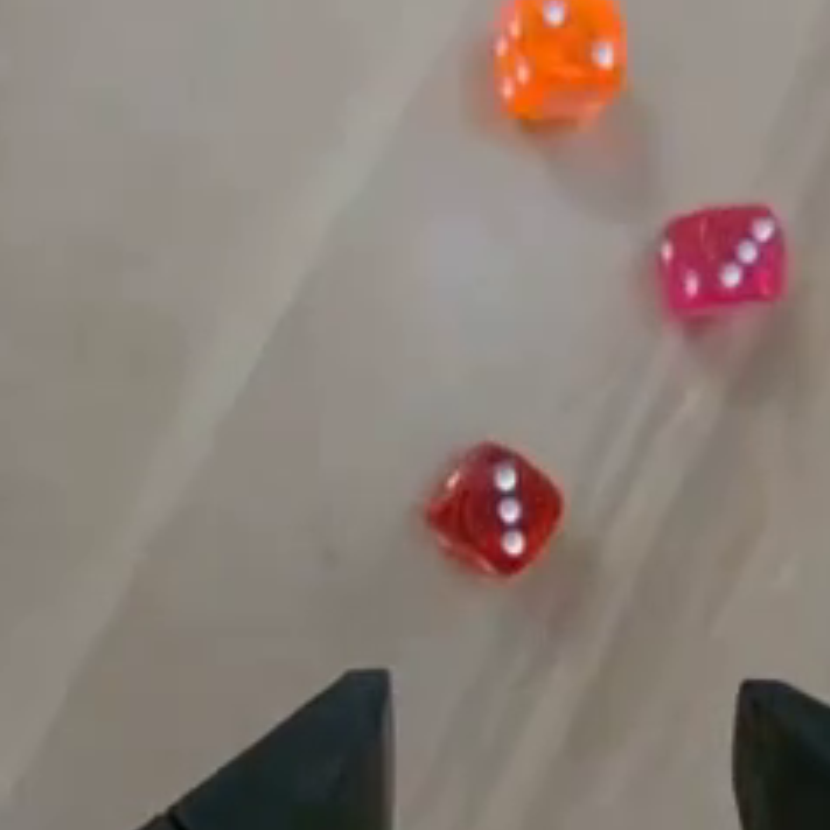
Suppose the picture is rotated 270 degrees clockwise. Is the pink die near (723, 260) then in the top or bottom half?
Top.
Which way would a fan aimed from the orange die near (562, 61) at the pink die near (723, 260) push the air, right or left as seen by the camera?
Right.
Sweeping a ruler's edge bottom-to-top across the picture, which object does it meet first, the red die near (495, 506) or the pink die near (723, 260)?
The red die.
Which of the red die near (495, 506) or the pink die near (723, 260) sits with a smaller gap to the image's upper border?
The pink die.
